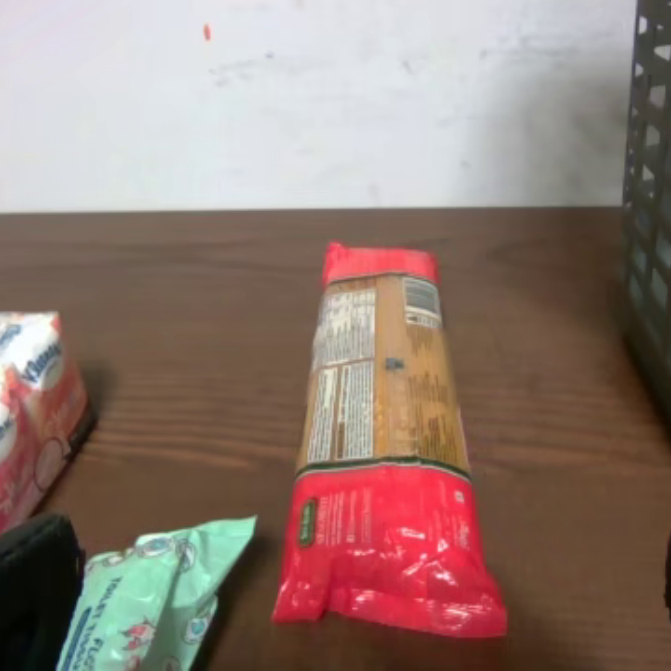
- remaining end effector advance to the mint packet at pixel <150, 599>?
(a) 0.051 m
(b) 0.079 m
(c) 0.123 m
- (b) 0.079 m
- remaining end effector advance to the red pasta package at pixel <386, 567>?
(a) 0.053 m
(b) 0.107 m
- (b) 0.107 m
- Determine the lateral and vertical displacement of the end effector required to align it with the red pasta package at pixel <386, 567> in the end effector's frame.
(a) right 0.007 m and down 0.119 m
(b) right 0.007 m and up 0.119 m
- (a) right 0.007 m and down 0.119 m
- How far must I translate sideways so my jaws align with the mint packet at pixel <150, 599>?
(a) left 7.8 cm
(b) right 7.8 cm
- (a) left 7.8 cm
